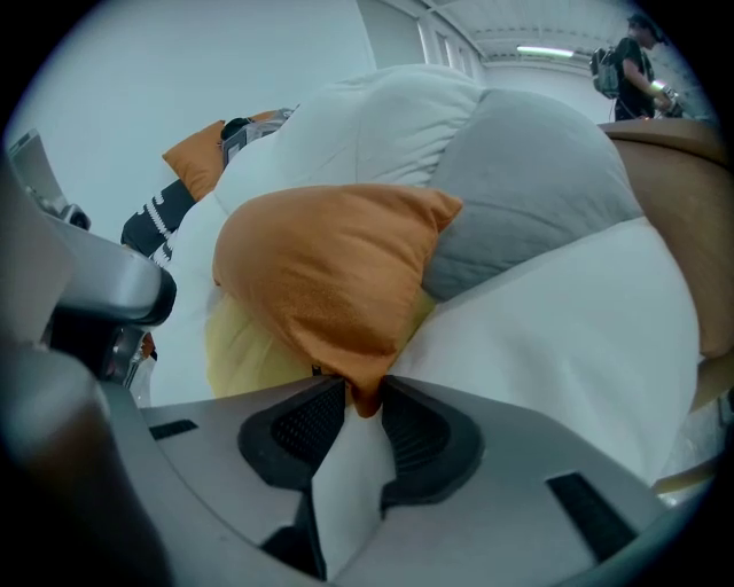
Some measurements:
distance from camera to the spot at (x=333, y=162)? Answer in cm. around 29.2 cm
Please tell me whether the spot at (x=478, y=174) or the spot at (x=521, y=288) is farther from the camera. the spot at (x=478, y=174)
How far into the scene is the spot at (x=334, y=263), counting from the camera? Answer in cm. around 10.9 cm
